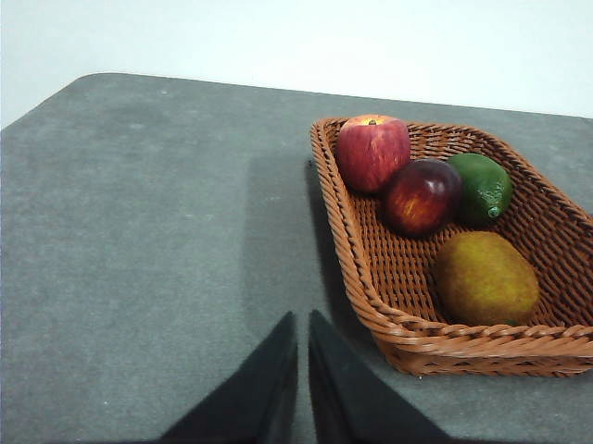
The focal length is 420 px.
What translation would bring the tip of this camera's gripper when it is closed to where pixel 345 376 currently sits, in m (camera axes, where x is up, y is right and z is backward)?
(-0.001, 0.007, 0.038)

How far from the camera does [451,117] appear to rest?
0.675 meters

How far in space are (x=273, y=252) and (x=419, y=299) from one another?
4.51 inches

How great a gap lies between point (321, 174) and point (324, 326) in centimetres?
22.4

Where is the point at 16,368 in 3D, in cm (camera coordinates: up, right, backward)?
(-7.8, -15.3, -22.4)

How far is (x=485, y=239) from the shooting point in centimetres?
27.4

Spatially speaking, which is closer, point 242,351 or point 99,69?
point 242,351

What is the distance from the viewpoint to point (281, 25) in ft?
2.104

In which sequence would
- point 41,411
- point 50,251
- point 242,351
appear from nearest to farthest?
point 41,411, point 242,351, point 50,251

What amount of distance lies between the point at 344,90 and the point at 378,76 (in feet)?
0.197

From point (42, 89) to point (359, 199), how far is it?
1.873 ft

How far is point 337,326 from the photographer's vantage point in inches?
10.74

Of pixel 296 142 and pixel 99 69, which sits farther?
pixel 99 69

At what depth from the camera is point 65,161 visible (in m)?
0.415

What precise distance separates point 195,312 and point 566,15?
727mm

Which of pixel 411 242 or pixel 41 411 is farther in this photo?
pixel 411 242

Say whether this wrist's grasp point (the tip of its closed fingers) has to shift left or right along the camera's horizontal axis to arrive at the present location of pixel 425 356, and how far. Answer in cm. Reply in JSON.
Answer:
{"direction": "right", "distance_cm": 6.3}

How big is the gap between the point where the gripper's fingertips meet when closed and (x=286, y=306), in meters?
0.163

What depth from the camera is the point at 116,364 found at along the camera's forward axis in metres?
0.233

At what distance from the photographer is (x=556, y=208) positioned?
327 millimetres

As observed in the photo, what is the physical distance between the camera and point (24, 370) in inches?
8.82

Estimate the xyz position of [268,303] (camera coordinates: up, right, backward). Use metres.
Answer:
(-0.055, -0.024, -0.285)

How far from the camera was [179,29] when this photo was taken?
63.4cm

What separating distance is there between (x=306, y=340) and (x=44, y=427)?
142mm

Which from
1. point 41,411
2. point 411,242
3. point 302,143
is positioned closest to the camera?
point 41,411

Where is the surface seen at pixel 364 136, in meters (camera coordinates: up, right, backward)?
(0.075, 0.053, -0.366)

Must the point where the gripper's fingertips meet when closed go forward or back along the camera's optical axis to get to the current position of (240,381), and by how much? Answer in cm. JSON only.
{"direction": "back", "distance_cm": 3.9}
